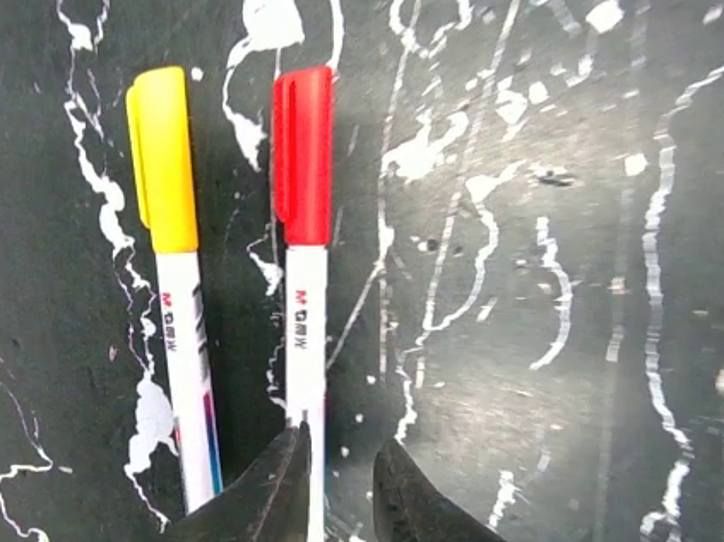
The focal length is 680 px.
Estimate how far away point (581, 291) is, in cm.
17.7
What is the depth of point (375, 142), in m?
0.166
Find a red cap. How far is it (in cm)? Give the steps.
Pixel: (303, 91)
Edges: (302, 70), (302, 243)
Apparent size = 243 - 70 = 173 px
Actual size ≈ 3.7 cm
Depth = focal length * actual size / apparent size = 680 * 3.7 / 173 = 14.5 cm
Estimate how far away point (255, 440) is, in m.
0.184
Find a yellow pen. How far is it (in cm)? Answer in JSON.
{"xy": [156, 98], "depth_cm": 15.3}
